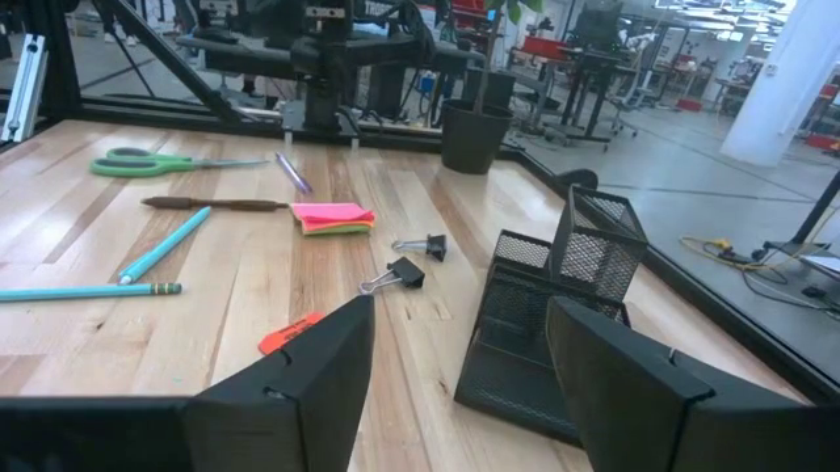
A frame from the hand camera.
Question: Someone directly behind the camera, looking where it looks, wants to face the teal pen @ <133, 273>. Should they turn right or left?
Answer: left

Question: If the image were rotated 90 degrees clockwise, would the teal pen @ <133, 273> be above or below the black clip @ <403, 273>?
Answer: above

